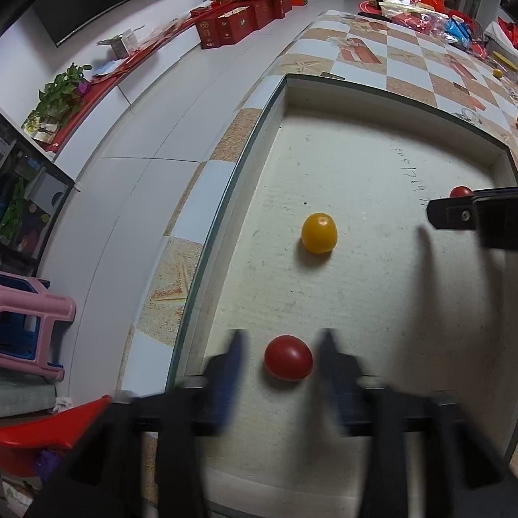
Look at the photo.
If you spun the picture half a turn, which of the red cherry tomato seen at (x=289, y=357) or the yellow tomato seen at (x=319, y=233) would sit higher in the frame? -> The red cherry tomato.
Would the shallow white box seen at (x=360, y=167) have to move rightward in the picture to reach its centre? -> No.
